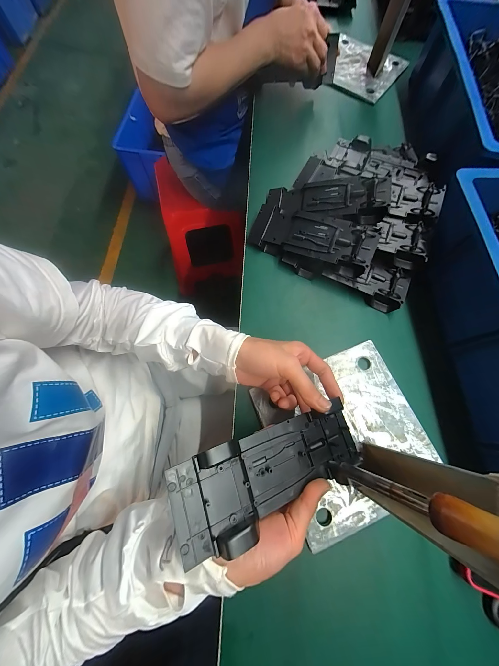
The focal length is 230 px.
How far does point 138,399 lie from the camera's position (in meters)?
0.364

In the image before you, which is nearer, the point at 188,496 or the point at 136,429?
the point at 188,496

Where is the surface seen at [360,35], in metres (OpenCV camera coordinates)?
(0.339, -0.910, 0.705)

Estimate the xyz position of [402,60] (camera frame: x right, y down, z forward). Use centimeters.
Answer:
(38.5, -68.8, 58.2)

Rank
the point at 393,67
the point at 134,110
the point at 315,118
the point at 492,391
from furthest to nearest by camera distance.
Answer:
the point at 134,110 → the point at 393,67 → the point at 315,118 → the point at 492,391

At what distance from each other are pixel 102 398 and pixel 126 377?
54 millimetres

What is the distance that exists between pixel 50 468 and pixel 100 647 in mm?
184

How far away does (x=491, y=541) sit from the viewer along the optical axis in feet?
0.388

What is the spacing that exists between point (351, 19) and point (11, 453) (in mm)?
1205

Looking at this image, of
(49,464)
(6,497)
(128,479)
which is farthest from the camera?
(128,479)

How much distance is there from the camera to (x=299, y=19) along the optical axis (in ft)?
1.321

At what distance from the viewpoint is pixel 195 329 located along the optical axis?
0.272 metres

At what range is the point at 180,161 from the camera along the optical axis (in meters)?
0.625

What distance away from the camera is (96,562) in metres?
0.233

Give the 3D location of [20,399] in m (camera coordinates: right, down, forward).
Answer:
(-0.184, 0.054, 0.185)

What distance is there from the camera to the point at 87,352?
350 millimetres

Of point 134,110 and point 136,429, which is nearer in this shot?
point 136,429

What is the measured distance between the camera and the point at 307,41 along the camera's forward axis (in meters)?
0.418

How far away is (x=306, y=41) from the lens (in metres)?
0.418

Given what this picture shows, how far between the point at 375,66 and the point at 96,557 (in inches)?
41.02

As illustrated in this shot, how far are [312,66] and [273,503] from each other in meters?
0.740

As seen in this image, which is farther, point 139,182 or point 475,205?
point 139,182

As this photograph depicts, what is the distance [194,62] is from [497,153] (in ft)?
1.608
